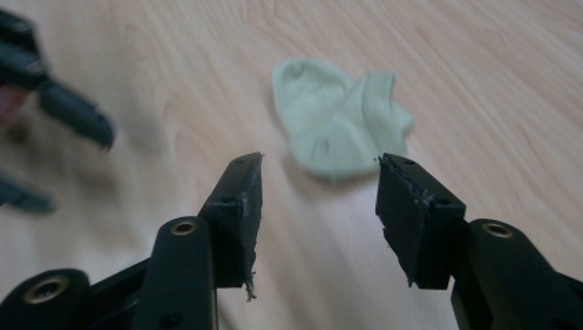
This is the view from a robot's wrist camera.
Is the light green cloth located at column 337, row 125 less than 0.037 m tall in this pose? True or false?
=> true
